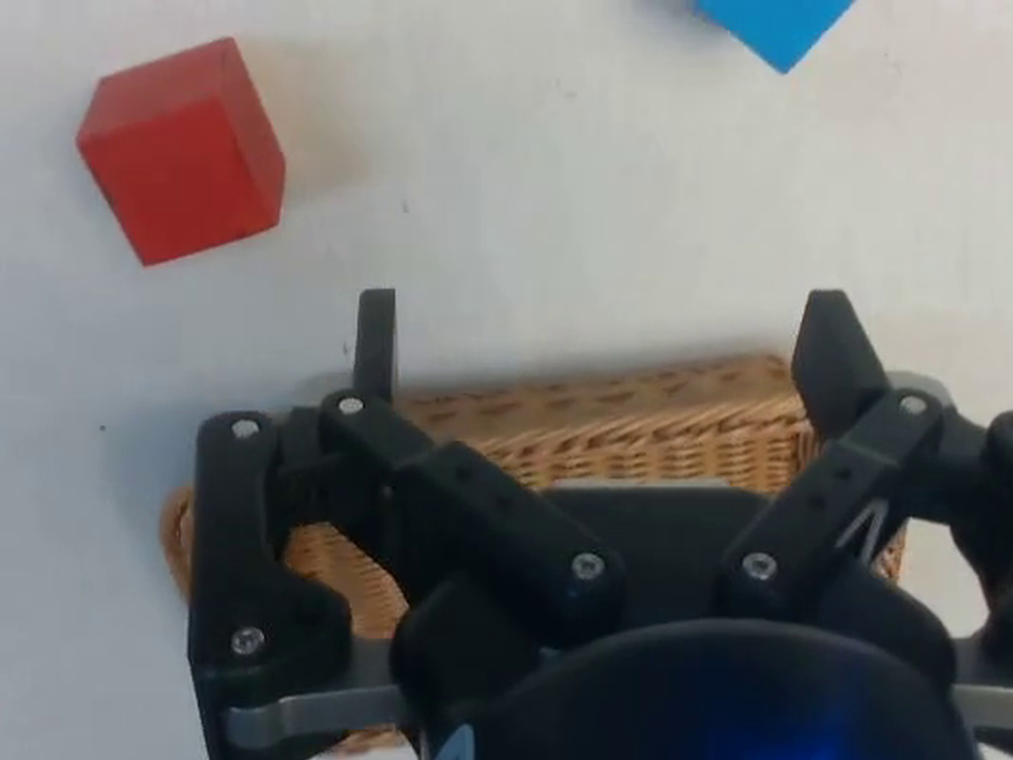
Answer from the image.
The wicker basket at [725, 418] lies at roughly 0.435 m from the camera.
In reality, the red cube at [179, 147] is 0.064 m wide.
Judging by eye, the red cube at [179, 147] is 0.368 m from the camera.
